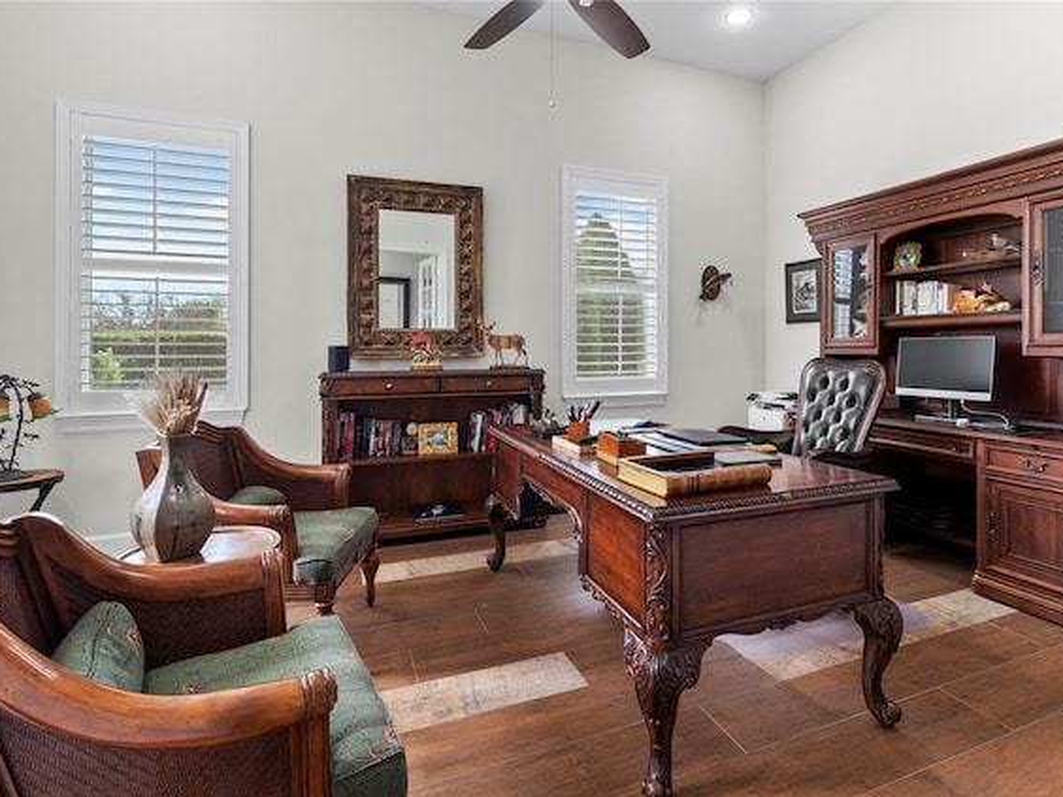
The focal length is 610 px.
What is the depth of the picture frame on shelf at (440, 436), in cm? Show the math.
Endpoints: (416, 438), (458, 438)
Real size ≈ 27.4 cm
Apparent size = 458 - 416 = 42 px
Depth = focal length · real size / apparent size = 610 · 27.4 / 42 = 398.0 cm
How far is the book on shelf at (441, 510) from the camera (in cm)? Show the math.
Endpoints: (412, 513), (463, 509)
Real size ≈ 34.3 cm
Apparent size = √((463 - 412)² + (513 - 509)²) = 51 px
Depth = focal length · real size / apparent size = 610 · 34.3 / 51 = 410.3 cm
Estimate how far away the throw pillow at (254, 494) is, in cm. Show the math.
Endpoints: (227, 500), (287, 500)
Real size ≈ 26.2 cm
Apparent size = 287 - 227 = 60 px
Depth = focal length · real size / apparent size = 610 · 26.2 / 60 = 266.4 cm
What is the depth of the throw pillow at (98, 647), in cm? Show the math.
Endpoints: (52, 657), (145, 657)
Real size ≈ 18.9 cm
Apparent size = 145 - 52 = 93 px
Depth = focal length · real size / apparent size = 610 · 18.9 / 93 = 124.0 cm
